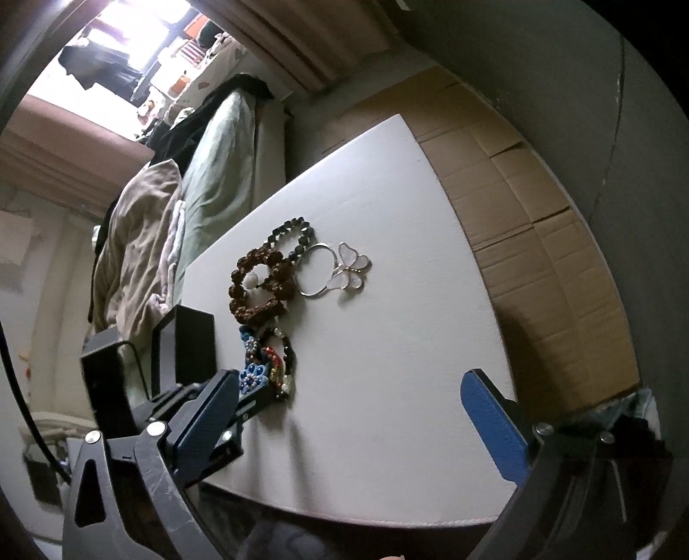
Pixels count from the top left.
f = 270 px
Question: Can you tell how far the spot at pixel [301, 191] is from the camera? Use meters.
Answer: 0.287 m

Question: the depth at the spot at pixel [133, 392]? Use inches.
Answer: 20.1 in

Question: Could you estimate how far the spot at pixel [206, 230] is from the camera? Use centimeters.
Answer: 52.7 cm

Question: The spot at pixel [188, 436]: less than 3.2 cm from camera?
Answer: No

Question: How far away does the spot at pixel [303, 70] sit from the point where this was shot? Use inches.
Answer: 40.6 in

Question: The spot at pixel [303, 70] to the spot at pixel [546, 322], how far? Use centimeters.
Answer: 154.6 cm

